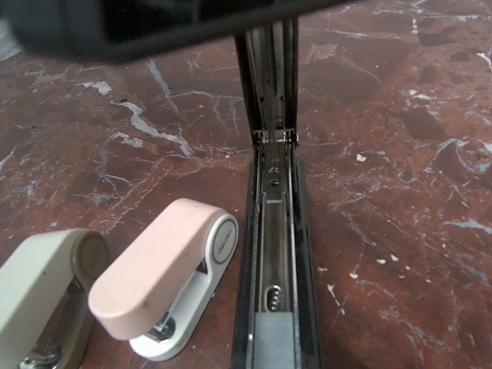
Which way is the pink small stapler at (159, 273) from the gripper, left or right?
left
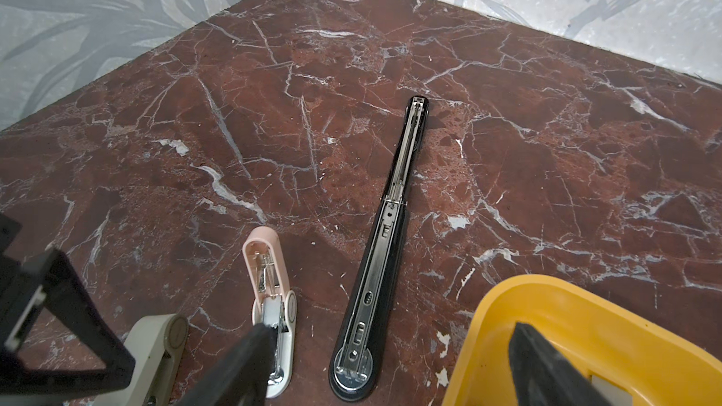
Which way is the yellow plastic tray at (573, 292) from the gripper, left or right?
right
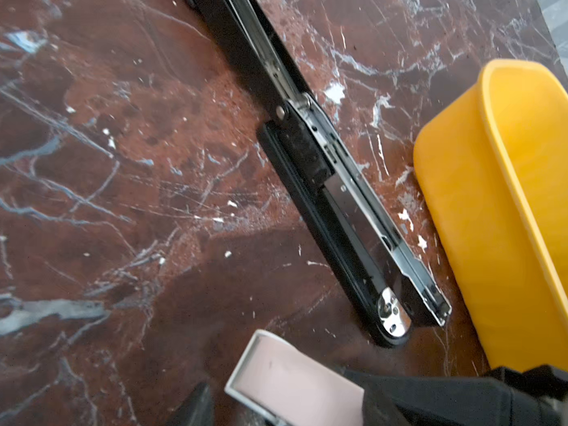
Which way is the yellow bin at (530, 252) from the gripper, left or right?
right
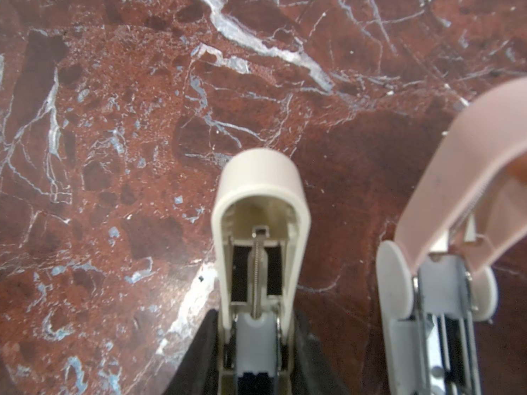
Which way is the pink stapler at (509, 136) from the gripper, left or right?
right
